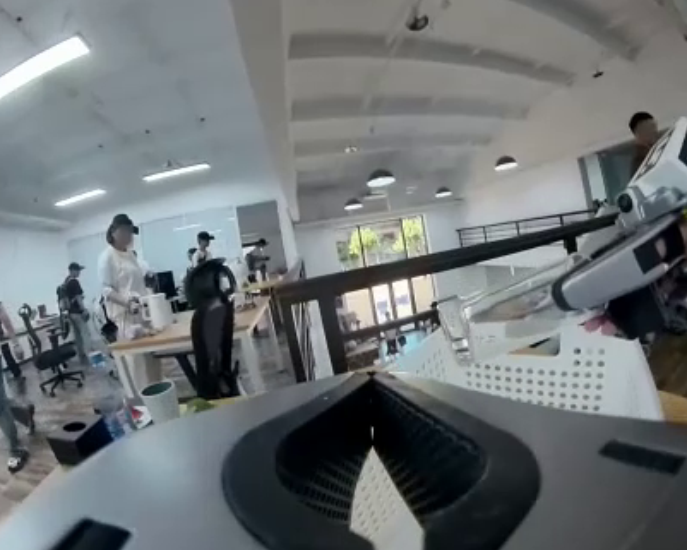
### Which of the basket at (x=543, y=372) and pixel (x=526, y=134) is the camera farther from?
pixel (x=526, y=134)

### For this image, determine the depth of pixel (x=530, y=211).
519 cm

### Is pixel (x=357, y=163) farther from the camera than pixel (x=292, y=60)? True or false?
true

